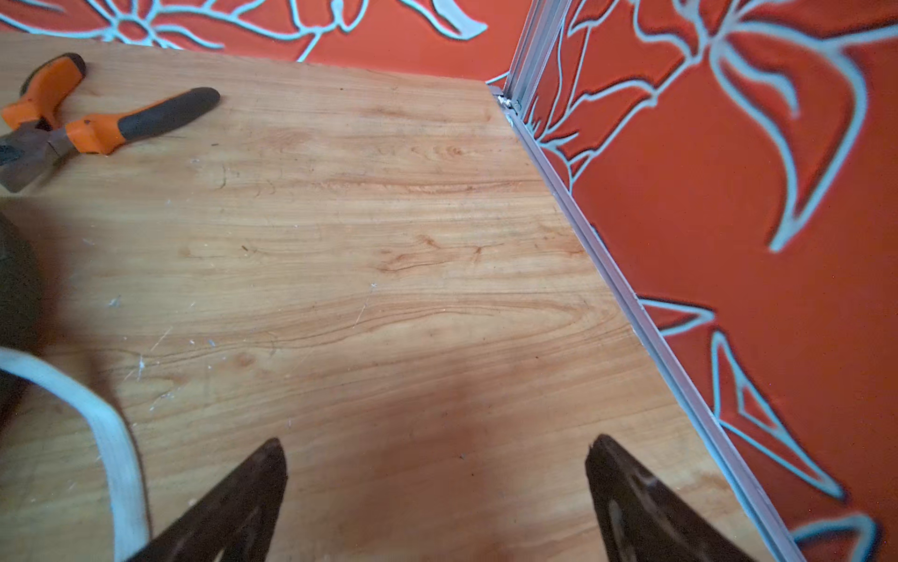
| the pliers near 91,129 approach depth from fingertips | 0.171 m. |
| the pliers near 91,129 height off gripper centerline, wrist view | 0.074 m up. |
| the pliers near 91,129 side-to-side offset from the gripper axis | 0.243 m left. |
